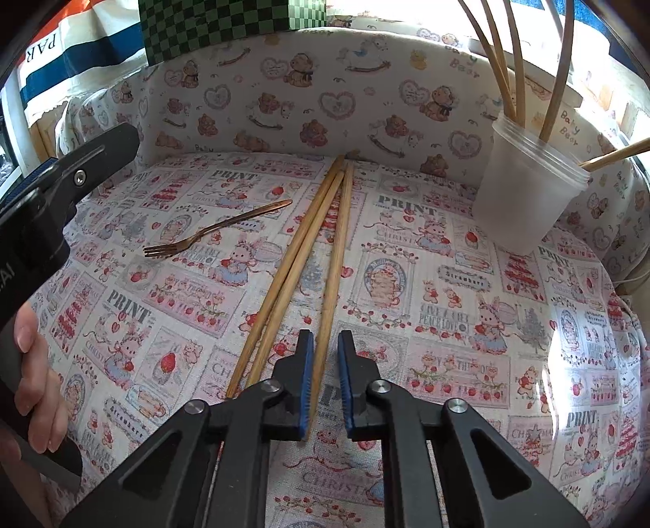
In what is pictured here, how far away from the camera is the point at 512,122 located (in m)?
0.12

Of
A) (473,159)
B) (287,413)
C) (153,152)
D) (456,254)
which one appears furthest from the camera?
(153,152)

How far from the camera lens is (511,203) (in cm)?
15.2

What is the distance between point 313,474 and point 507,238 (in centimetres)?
22.2

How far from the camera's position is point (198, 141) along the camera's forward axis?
0.26 m

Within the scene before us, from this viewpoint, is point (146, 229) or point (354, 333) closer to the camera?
point (354, 333)

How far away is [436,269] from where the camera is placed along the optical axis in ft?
0.54

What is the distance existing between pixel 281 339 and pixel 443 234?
148 millimetres

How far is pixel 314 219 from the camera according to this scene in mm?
184

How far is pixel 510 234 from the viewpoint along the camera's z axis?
169 mm

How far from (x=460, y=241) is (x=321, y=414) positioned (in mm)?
165

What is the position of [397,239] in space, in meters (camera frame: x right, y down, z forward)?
(0.054, -0.026, 0.180)

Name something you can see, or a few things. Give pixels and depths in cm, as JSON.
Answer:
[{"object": "frosted plastic cup", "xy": [528, 190], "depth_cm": 13.1}]

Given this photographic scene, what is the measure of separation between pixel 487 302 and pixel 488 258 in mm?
45

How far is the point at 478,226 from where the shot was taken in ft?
0.64

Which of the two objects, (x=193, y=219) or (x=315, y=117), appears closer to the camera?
(x=193, y=219)

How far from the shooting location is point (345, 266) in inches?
6.47

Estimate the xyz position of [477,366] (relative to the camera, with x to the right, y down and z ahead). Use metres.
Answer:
(0.091, 0.055, 0.121)
